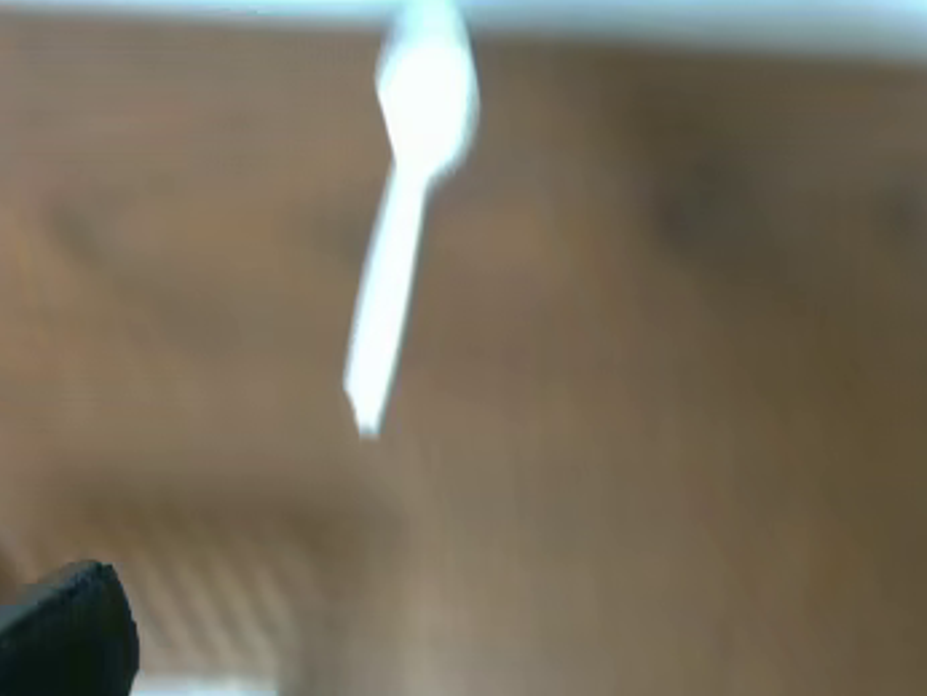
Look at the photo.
The fingertips would come level with the white spoon at (x=427, y=78) after a forward move of 31.2 cm.
With respect to the fingers, the white spoon at (x=427, y=78) is located on the left.
